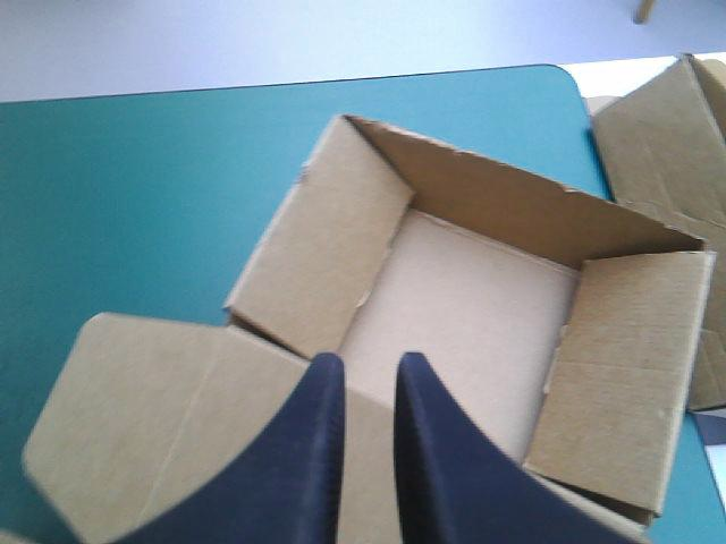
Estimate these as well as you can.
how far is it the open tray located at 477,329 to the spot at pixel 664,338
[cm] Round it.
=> 14 cm
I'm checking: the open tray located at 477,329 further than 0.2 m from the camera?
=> Yes
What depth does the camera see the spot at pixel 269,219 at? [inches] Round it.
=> 20 in
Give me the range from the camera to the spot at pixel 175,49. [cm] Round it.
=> 130 cm
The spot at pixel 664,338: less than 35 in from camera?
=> Yes
